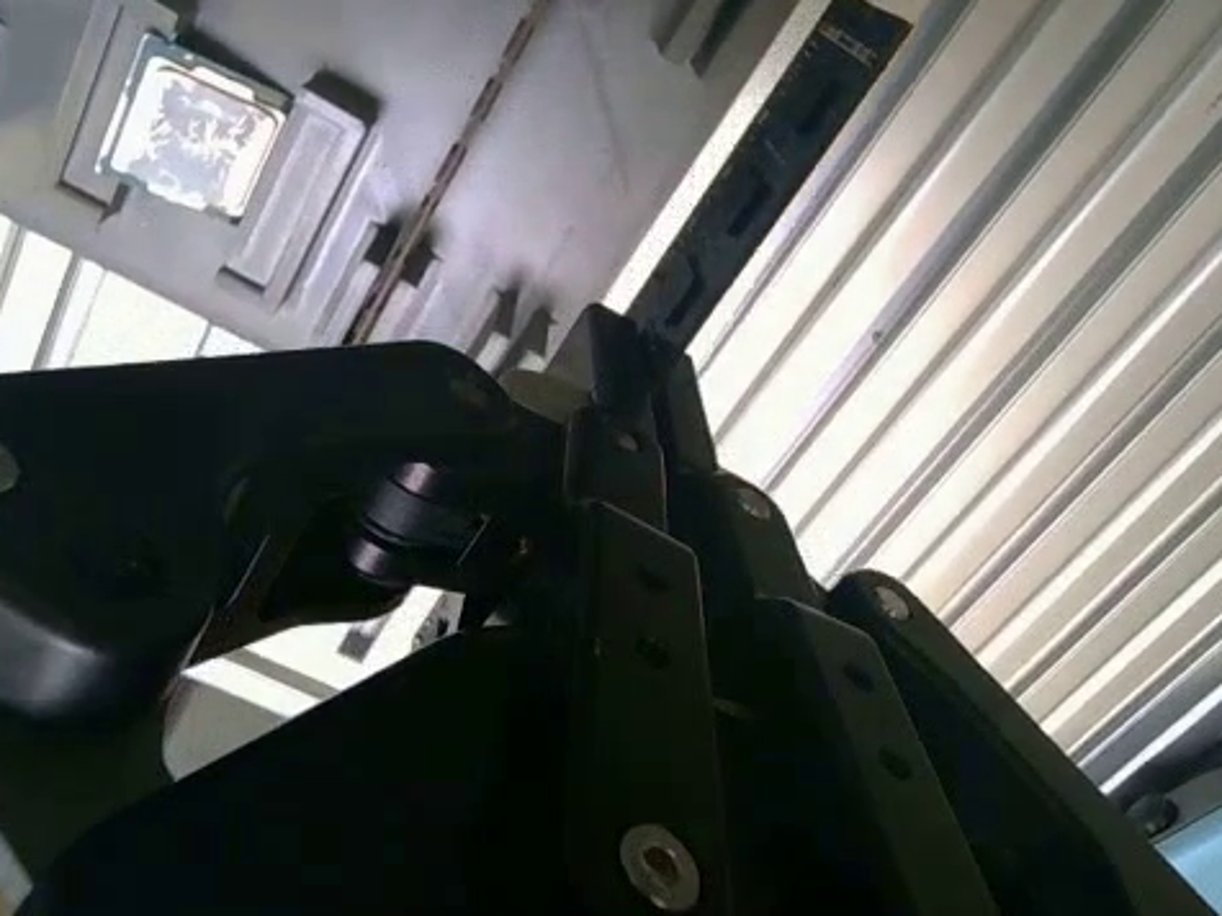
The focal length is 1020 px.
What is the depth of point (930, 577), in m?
0.319
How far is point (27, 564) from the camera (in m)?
0.067
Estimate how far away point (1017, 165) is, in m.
0.258
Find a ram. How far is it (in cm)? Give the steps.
Location: (793, 142)
Edges: (647, 333), (877, 7)
Apparent size = sqrt((877 - 647)**2 + (333 - 7)**2) = 399 px
Actual size ~ 5.5 cm
Distance from the camera = focal length * actual size / apparent size = 1020 * 5.5 / 399 = 14.1 cm
